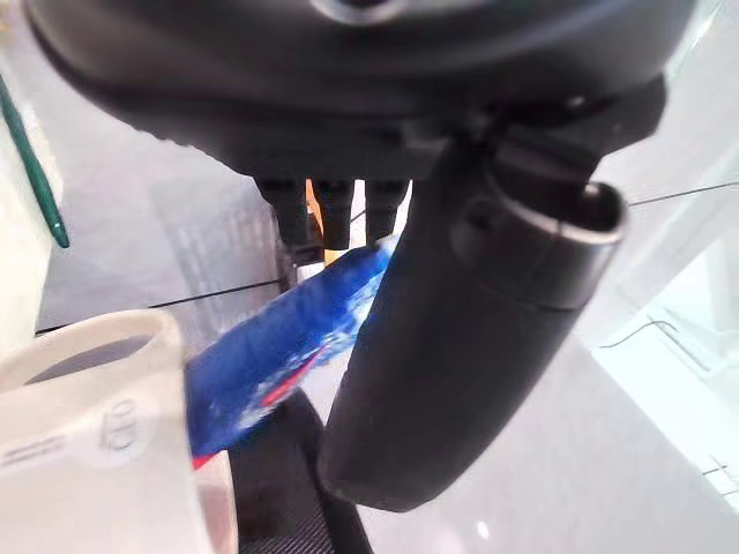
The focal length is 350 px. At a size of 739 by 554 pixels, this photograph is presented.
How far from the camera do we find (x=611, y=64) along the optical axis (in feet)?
0.145

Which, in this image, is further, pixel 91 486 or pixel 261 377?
pixel 261 377

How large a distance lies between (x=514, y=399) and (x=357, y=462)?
0.045 meters

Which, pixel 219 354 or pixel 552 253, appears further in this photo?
pixel 219 354

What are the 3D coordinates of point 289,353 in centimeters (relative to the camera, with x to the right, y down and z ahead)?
(-2.6, 2.1, 11.0)

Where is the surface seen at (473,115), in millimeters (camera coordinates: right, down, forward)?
(15, -25, 51)

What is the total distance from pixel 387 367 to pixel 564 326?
0.035 meters

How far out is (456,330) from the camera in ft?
0.210

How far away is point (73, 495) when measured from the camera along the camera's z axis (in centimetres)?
8.1

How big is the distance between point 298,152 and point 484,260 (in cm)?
3.9

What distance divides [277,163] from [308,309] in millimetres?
56

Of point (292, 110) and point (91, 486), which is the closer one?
point (292, 110)

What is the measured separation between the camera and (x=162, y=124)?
0.056 m

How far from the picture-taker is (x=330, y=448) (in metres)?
0.098

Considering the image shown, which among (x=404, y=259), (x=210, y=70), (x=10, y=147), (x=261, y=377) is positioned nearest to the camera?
(x=210, y=70)

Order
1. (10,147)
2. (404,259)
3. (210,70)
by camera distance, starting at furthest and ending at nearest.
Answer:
(10,147) → (404,259) → (210,70)

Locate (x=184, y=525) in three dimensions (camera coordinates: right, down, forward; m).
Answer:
(-0.044, 0.056, 0.081)

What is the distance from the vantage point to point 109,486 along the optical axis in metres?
0.083

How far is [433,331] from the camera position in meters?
0.067

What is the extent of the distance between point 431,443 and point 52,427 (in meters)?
0.097

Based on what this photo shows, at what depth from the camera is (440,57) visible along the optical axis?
0.044 meters

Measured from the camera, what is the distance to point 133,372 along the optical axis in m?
0.105

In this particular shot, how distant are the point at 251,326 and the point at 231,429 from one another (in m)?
0.032
